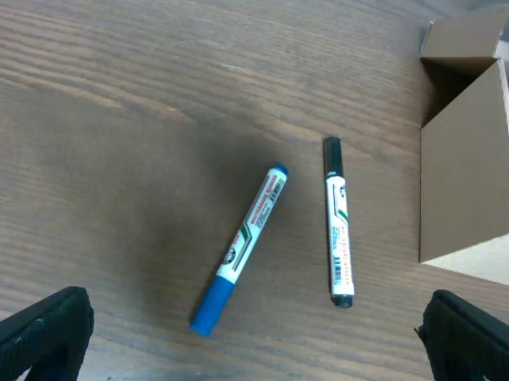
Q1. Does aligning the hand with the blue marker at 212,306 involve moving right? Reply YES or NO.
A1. NO

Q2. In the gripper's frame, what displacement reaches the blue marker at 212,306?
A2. 2.8 centimeters to the left, 11.0 centimeters down and 11.0 centimeters forward

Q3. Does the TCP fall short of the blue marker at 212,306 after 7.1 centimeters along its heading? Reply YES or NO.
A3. YES

